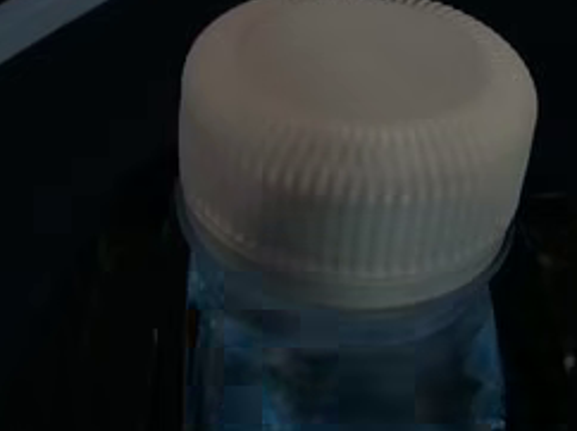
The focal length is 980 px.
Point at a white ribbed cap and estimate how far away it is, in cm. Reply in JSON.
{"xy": [361, 144], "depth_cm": 6.6}
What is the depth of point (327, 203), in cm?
6.7
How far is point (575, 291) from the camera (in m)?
0.076
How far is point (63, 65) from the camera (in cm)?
52.3
